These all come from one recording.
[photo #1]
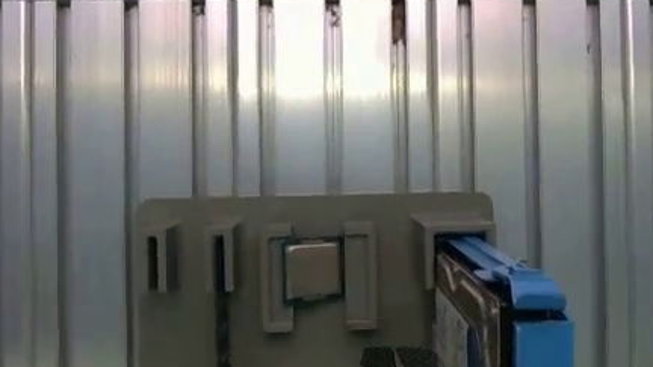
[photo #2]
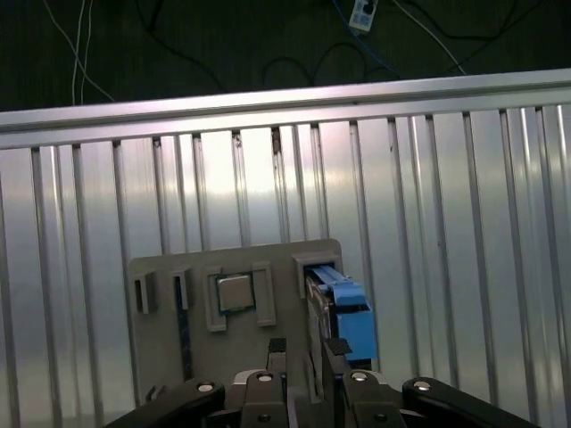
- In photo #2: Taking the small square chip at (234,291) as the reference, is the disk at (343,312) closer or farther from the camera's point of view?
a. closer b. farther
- a. closer
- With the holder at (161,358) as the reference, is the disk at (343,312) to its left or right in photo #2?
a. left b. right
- b. right
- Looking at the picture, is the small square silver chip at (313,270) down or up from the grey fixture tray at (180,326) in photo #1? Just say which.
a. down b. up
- b. up
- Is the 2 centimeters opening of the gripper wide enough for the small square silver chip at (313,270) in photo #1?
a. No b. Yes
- a. No
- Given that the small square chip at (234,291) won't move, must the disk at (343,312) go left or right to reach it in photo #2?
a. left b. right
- a. left
